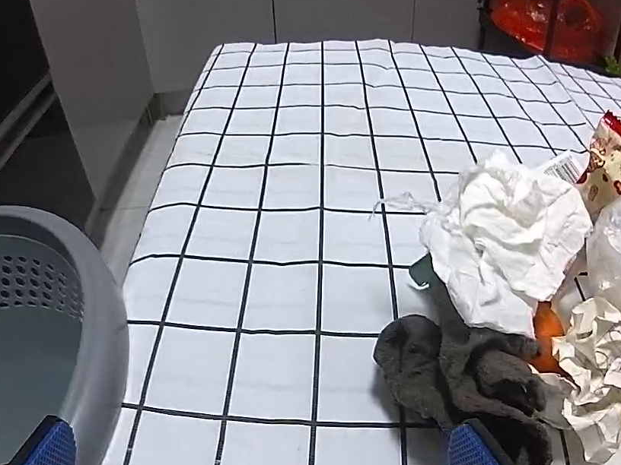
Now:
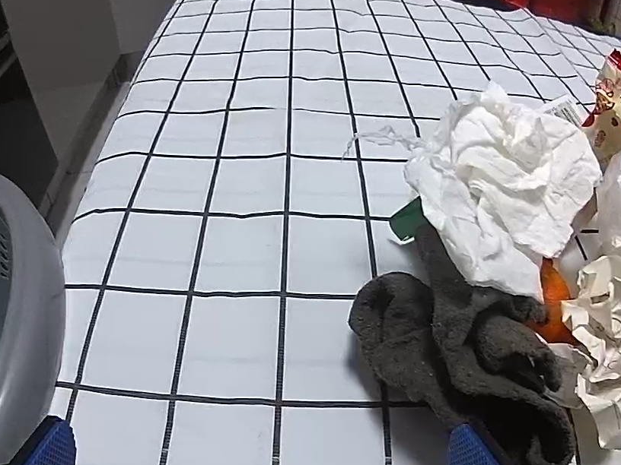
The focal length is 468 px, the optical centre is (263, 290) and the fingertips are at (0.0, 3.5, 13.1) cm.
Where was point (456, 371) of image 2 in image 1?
[457, 394]
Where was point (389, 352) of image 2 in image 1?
[406, 381]
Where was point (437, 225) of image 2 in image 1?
[443, 278]
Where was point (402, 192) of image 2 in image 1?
[420, 245]
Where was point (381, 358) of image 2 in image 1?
[399, 385]
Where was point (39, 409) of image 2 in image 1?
[108, 425]
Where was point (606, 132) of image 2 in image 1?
[598, 187]
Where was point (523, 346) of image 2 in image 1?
[512, 375]
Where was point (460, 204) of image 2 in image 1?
[465, 258]
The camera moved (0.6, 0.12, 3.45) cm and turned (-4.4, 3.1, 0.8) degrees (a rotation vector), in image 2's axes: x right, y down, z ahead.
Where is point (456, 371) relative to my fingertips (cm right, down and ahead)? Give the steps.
In image 1: (457, 394)
Lens distortion: too large to triangulate
Estimated depth ≈ 11.4 cm
Right of the camera ≈ 5.1 cm
Down from the camera ≈ 2.1 cm
From the fingertips = (right, down, depth) − fingertips = (5.1, 2.1, 11.4) − (0.0, 3.5, 13.1) = (5.1, -1.4, -1.7) cm
Between the fingers? no
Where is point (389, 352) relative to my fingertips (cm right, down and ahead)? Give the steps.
In image 1: (406, 381)
Lens distortion: too large to triangulate
Estimated depth ≈ 13.9 cm
Right of the camera ≈ 3.9 cm
Down from the camera ≈ 1.9 cm
From the fingertips = (right, down, depth) − fingertips = (3.9, 1.9, 13.9) − (0.0, 3.5, 13.1) = (3.9, -1.6, 0.8) cm
Between the fingers? maybe
